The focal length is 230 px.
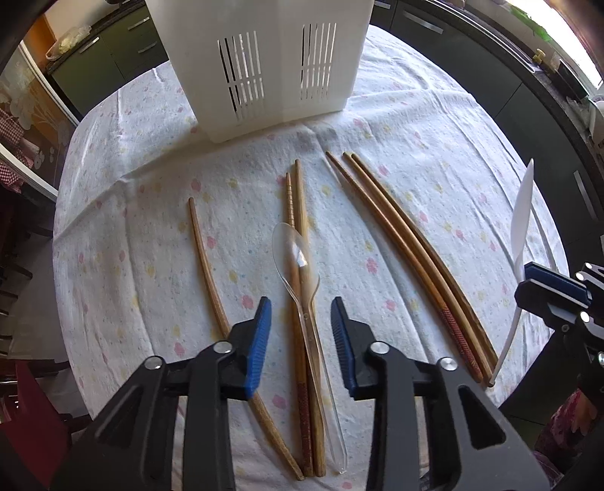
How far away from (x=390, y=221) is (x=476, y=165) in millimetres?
138

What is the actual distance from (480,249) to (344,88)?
18.2 cm

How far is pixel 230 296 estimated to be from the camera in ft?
0.480

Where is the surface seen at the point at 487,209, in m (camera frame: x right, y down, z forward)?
(0.181, -0.036, 0.168)

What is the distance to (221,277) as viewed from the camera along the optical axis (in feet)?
0.491

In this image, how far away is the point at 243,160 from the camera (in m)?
0.173

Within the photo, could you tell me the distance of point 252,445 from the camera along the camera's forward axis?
0.116m

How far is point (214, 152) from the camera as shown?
17.6 centimetres

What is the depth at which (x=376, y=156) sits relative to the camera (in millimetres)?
180

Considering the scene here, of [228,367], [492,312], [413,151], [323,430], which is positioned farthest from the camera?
[413,151]

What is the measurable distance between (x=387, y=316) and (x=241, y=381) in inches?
4.37

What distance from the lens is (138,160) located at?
0.584 feet

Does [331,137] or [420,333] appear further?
[331,137]

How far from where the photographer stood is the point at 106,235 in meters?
0.156

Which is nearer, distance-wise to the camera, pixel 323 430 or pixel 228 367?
pixel 228 367

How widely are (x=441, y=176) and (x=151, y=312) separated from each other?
0.265 meters

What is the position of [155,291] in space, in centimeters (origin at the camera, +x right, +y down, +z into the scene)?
(-10.6, 3.2, 14.5)

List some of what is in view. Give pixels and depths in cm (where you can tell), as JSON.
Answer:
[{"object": "clear plastic spoon", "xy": [296, 261]}, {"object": "flower-printed white tablecloth", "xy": [434, 125], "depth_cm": 19.5}, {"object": "single wooden chopstick", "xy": [206, 264], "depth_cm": 15.0}]
